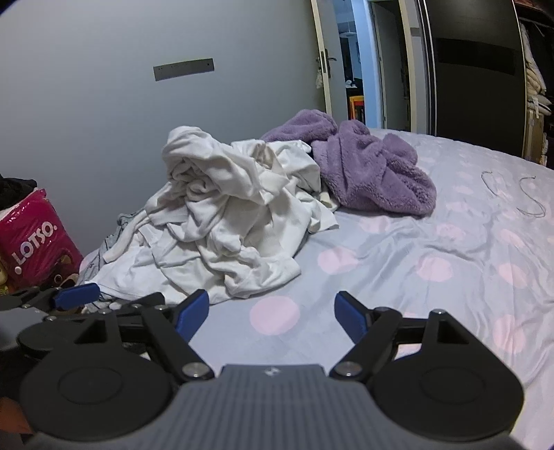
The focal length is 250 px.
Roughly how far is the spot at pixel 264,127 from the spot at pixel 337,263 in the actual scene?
67 in
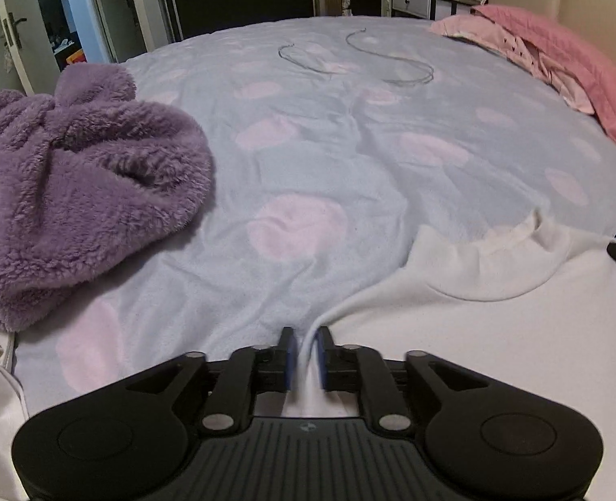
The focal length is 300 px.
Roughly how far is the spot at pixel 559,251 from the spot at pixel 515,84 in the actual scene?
21 in
